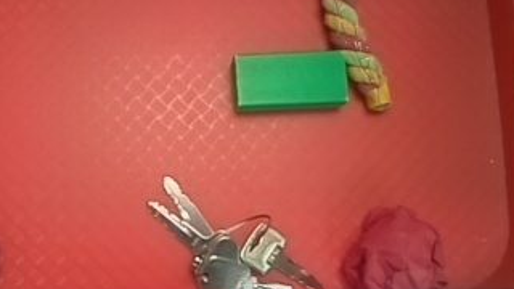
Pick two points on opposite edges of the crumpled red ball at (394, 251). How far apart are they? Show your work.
True span ~ 4.9 cm
Edge pixels: (343, 263), (440, 242)
Span in the image = sqrt((440 - 343)**2 + (263 - 242)**2) = 99 px
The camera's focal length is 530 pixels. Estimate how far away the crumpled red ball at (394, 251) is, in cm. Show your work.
Distance from the camera = focal length * true span / span in the image = 530 * 4.9 / 99 = 26.2 cm
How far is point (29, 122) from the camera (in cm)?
29.9
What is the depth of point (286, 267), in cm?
28.8
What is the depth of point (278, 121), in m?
0.301
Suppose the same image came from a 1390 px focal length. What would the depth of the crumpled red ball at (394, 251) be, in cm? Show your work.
Distance from the camera = focal length * true span / span in the image = 1390 * 4.9 / 99 = 68.8 cm
